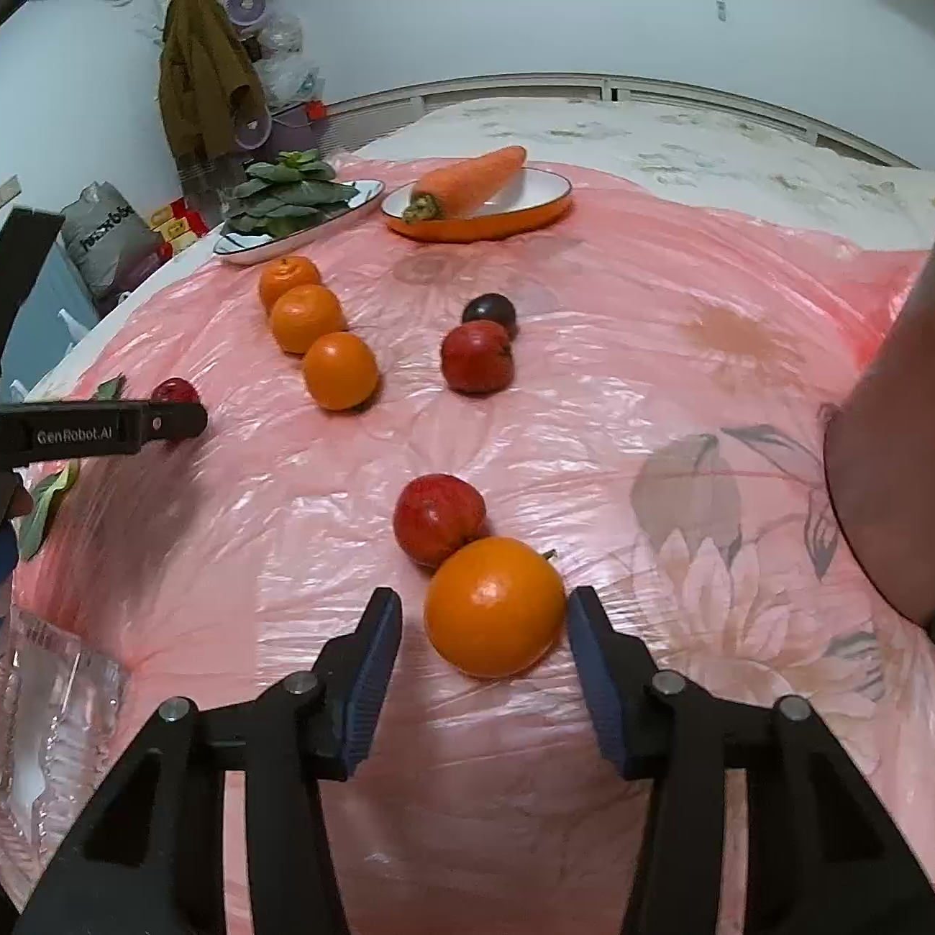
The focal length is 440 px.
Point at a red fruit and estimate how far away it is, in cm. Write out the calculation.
Position in the image: (438, 514)
Opposite edges: (397, 540), (476, 490)
Size in pixels = √((476 − 397)² + (540 − 490)²) = 93 px
Actual size ≈ 2.9 cm
Distance = focal length × actual size / size in pixels = 440 × 2.9 / 93 = 13.7 cm
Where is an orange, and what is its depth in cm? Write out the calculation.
Position in the image: (494, 602)
Opposite edges: (453, 665), (535, 552)
Size in pixels = √((535 − 453)² + (665 − 552)²) = 140 px
Actual size ≈ 3.8 cm
Distance = focal length × actual size / size in pixels = 440 × 3.8 / 140 = 11.9 cm
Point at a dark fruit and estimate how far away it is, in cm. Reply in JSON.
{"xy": [490, 306], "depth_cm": 20.2}
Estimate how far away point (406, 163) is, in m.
0.446
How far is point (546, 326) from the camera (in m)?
0.218
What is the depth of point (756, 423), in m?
0.171
